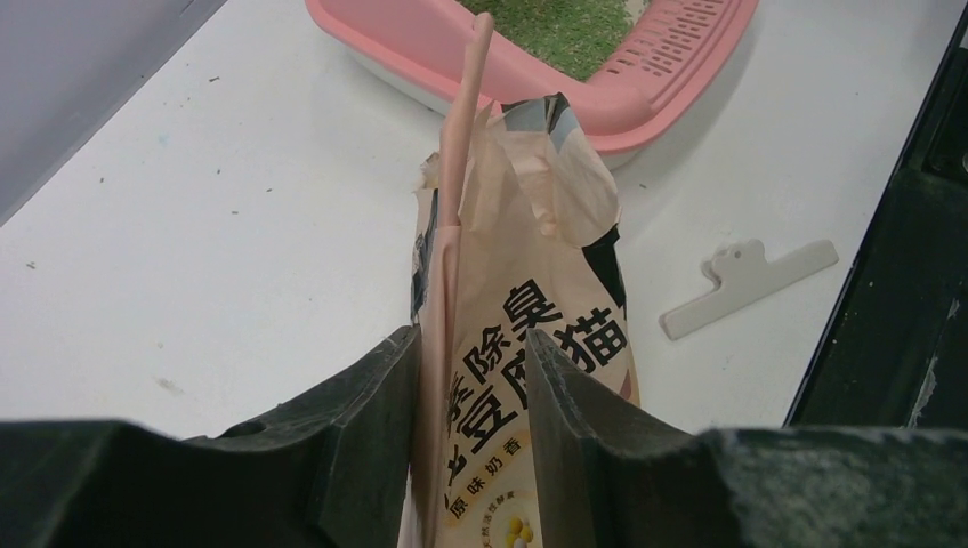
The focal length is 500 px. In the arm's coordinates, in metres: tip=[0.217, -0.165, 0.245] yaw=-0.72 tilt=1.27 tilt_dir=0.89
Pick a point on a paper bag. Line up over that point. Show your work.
Paper bag: pixel (539, 276)
Spot straight below the gripper: (498, 376)
Gap right in the picture ≈ 0.018 m
Gap up in the picture ≈ 0.038 m
Picture right, in the arm's axes = (cos(yaw), sin(yaw)) = (cos(-0.72), sin(-0.72)) = (0.752, -0.659)
Picture up, in the arm's axes = (-sin(yaw), cos(yaw)) = (0.659, 0.752)
Move = gap right × picture right + gap up × picture up = 0.018 × (0.752, -0.659) + 0.038 × (0.659, 0.752) = (0.039, 0.017) m
Target = tip + move = (0.217, -0.165) + (0.039, 0.017) = (0.256, -0.148) m
Length of the move = √(0.039² + 0.017²) = 0.043 m
Lined up to begin with (within 0.02 m)? 0.043 ≥ 0.02, so no
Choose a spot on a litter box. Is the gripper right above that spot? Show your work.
Litter box: pixel (404, 37)
Spot straight below the gripper: (498, 376)
Gap right in the picture ≈ -0.081 m
Gap up in the picture ≈ 0.273 m
Picture right, in the arm's axes = (cos(yaw), sin(yaw)) = (cos(-0.72), sin(-0.72)) = (0.752, -0.659)
Picture up, in the arm's axes = (-sin(yaw), cos(yaw)) = (0.659, 0.752)
Move = gap right × picture right + gap up × picture up = -0.081 × (0.752, -0.659) + 0.273 × (0.659, 0.752) = (0.119, 0.259) m
Target = tip + move = (0.217, -0.165) + (0.119, 0.259) = (0.336, 0.094) m
Length of the move = √(0.119² + 0.259²) = 0.285 m
Lined up (within 0.02 m)? 0.285 ≥ 0.02, so no
